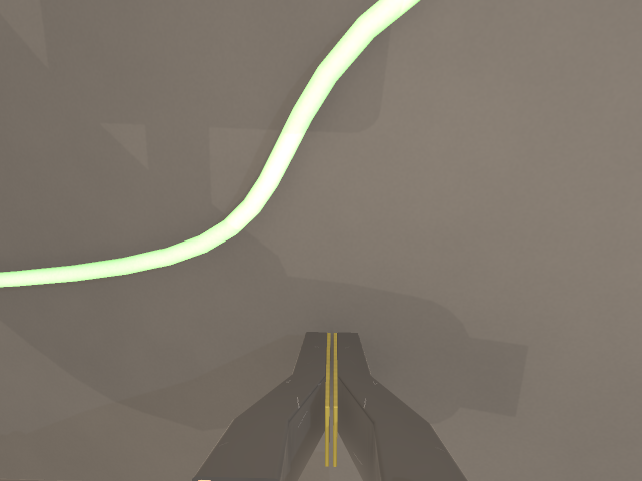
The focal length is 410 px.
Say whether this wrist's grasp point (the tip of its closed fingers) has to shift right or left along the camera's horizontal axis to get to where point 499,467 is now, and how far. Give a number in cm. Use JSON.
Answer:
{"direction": "right", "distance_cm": 4.3}

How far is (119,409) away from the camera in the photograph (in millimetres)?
136

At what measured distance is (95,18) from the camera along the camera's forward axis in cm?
9.4

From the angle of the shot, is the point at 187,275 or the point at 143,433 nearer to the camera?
the point at 187,275

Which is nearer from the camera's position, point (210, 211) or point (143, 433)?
point (210, 211)

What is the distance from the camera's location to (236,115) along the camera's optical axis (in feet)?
0.305

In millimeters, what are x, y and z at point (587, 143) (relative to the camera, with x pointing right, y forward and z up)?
(50, 77, 18)

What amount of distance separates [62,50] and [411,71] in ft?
0.273

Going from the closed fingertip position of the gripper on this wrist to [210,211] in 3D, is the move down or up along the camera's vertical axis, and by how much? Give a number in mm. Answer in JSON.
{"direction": "up", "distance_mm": 37}

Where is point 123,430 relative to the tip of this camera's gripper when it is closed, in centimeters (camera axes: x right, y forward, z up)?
(-6.9, 3.3, -3.4)

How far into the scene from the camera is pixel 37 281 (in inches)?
4.73

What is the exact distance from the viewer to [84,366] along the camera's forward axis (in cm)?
13.3

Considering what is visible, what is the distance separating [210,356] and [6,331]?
0.077 metres

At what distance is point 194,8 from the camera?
8.8 cm

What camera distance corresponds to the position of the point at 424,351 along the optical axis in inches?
3.92

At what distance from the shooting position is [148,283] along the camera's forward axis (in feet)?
0.378

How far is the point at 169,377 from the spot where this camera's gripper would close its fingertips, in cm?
5.4

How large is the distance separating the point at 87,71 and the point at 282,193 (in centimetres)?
5.6

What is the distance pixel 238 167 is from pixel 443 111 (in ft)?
0.156

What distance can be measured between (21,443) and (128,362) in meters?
0.074

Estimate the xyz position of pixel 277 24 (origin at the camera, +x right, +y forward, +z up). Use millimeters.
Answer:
(-9, 85, 45)

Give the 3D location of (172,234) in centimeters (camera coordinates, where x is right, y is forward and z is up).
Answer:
(-3.9, 10.8, 0.1)

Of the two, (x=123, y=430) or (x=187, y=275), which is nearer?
(x=187, y=275)

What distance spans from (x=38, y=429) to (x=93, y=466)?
0.081 ft

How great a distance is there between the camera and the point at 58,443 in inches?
5.93
